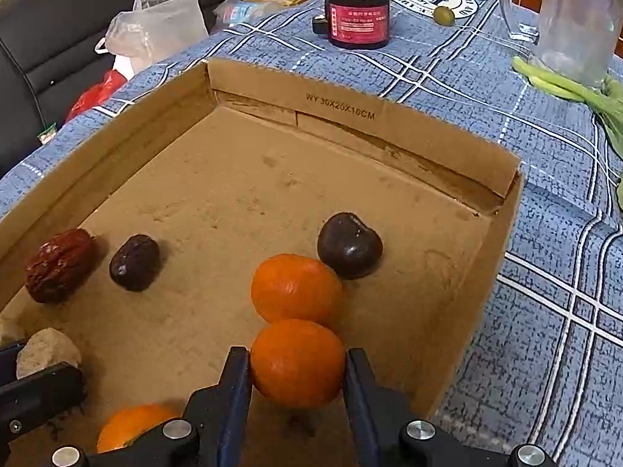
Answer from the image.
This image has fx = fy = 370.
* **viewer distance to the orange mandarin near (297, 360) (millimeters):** 106
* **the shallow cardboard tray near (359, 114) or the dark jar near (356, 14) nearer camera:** shallow cardboard tray
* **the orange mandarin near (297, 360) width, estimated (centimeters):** 2.8
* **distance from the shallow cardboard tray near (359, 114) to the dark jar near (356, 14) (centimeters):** 14.9
